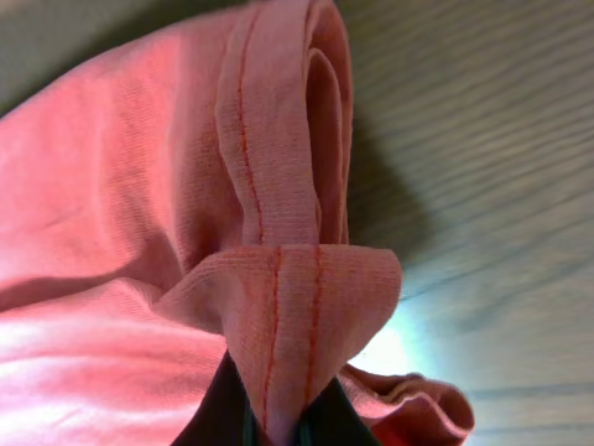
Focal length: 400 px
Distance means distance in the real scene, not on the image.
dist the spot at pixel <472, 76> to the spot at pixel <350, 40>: 4.3 centimetres
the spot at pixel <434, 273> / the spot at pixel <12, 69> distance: 18.5 centimetres
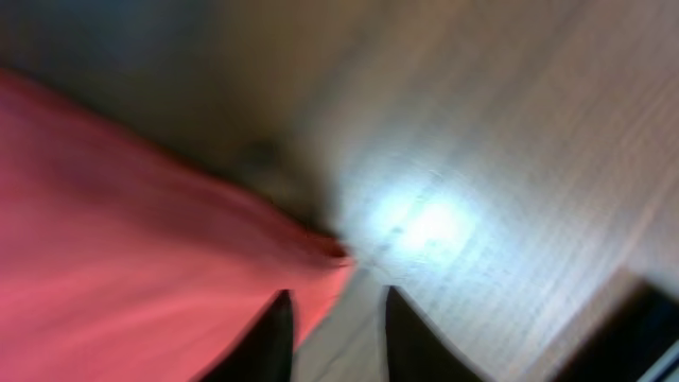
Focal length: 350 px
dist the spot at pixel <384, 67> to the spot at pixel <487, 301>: 10.5 centimetres
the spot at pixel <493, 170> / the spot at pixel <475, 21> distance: 5.0 centimetres
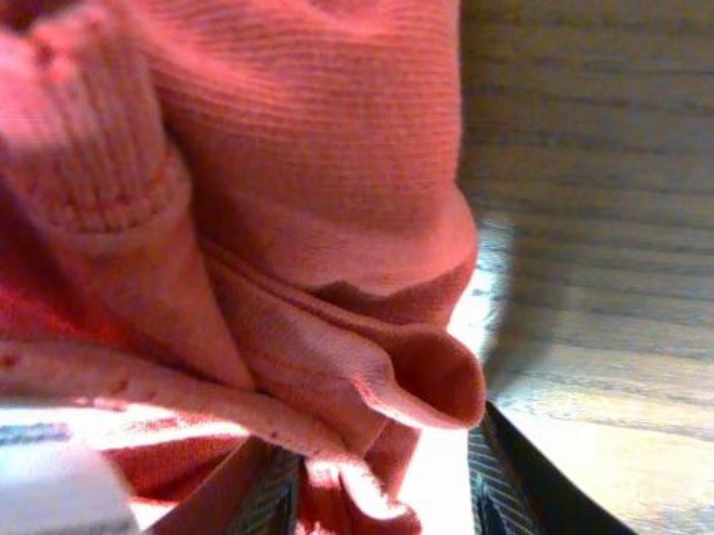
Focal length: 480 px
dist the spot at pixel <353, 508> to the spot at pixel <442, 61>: 8.8 centimetres
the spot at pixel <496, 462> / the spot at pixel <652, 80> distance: 5.9 centimetres
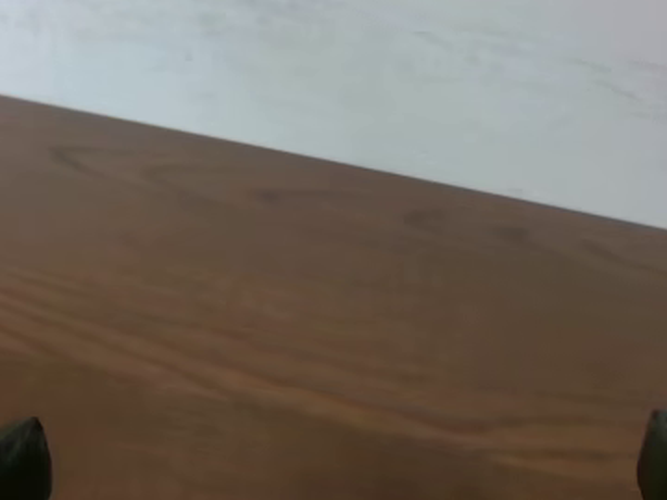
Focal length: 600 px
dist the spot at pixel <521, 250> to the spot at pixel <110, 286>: 33.0 centimetres
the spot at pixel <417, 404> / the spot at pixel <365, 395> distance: 3.0 centimetres
